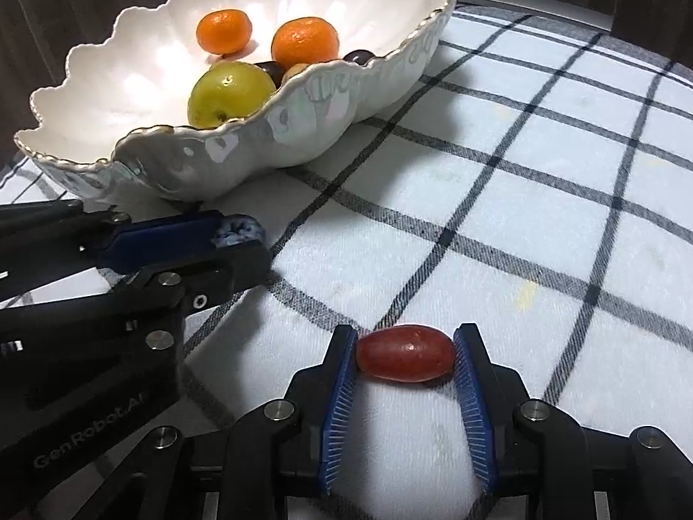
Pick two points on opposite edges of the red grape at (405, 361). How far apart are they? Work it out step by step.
Actual size: about 1.8 cm
Edges: (405, 324), (405, 383)
Size in the image = 383 - 324 = 59 px
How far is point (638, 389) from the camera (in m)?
0.108
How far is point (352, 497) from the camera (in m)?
0.098
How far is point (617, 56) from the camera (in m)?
0.252
